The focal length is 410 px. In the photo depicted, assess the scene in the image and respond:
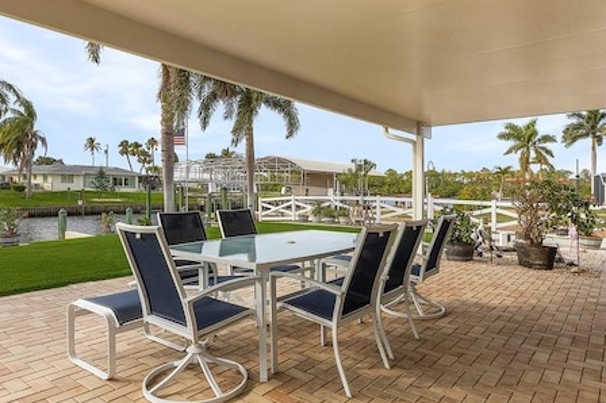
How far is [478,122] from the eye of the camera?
305 inches

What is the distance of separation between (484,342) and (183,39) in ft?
12.5

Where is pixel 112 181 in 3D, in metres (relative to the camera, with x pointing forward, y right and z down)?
(45.45, -21.33, -2.21)

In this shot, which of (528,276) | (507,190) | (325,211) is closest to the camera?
(528,276)

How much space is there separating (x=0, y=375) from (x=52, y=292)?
91.3 inches

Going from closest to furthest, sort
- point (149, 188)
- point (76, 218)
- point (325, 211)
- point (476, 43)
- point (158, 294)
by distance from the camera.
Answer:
point (158, 294), point (476, 43), point (149, 188), point (325, 211), point (76, 218)

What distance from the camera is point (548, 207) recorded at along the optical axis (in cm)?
641

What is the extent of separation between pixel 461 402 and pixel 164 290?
6.28 feet

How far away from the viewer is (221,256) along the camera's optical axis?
3025 mm

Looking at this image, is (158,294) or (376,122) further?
(376,122)

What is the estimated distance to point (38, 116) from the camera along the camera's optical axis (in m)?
33.0

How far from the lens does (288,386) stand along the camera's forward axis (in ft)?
8.65

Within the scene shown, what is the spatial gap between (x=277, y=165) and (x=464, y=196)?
29.4 feet

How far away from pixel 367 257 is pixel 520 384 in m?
1.29

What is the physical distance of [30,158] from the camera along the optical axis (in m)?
35.4

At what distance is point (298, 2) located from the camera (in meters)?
2.98

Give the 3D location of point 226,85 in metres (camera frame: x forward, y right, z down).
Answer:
(11.93, -2.25, -3.41)

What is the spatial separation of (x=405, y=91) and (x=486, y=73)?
1196mm

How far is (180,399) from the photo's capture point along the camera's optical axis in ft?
8.08

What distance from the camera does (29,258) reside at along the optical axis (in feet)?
22.4

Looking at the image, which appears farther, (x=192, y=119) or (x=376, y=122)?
(x=192, y=119)

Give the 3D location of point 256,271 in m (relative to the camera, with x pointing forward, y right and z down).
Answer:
(2.82, -0.32, 0.48)
